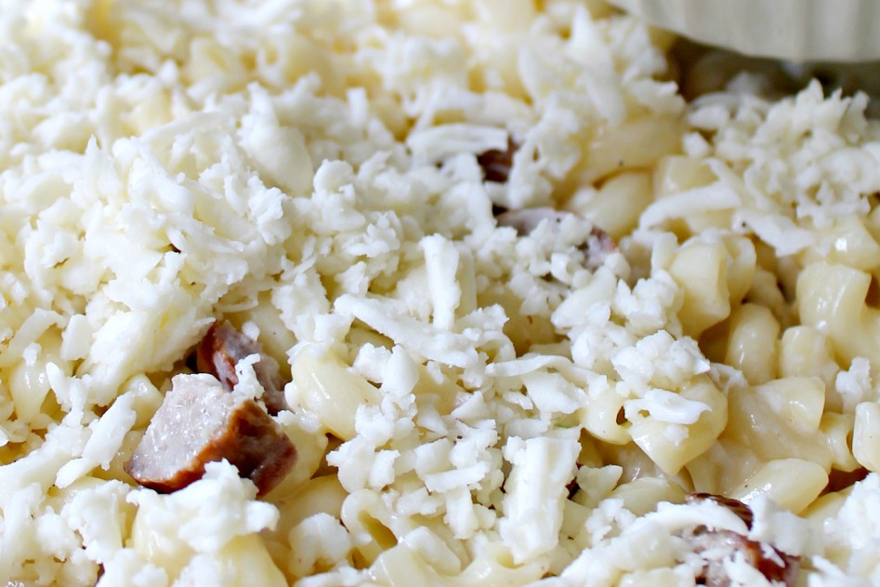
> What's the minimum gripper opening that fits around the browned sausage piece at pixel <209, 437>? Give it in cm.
Approx. 1.4 centimeters
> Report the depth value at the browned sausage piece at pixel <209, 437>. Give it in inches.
Approx. 12.4 inches
